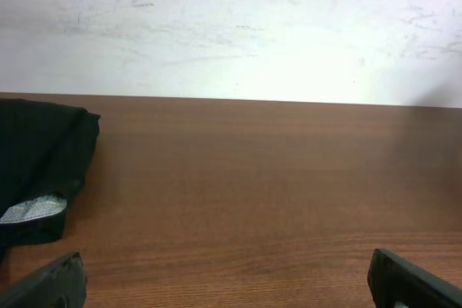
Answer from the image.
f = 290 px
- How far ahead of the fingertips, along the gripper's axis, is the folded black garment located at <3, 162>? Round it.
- About 19 cm, forward only.
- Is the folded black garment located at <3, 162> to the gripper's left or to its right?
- Hmm, left.
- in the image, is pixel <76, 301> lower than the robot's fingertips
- Yes.
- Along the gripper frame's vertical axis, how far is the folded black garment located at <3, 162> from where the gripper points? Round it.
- It's 6 cm down in the gripper's frame.
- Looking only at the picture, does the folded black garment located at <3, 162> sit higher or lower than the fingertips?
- In the picture, the folded black garment located at <3, 162> appears higher than the fingertips.
